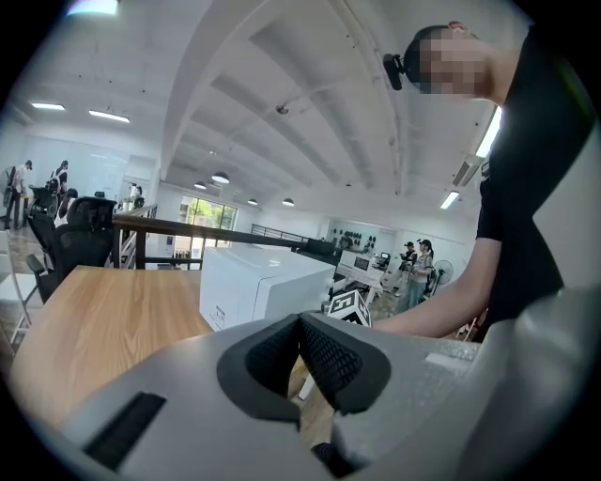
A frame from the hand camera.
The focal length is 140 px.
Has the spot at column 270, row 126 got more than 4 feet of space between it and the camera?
yes
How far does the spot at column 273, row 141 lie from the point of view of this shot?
11.7 feet
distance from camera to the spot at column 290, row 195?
20.6 feet
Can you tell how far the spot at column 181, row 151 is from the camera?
12.9 feet
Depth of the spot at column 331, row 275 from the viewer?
2.0 feet
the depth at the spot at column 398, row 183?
12.0 feet
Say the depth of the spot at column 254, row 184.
20.5 feet
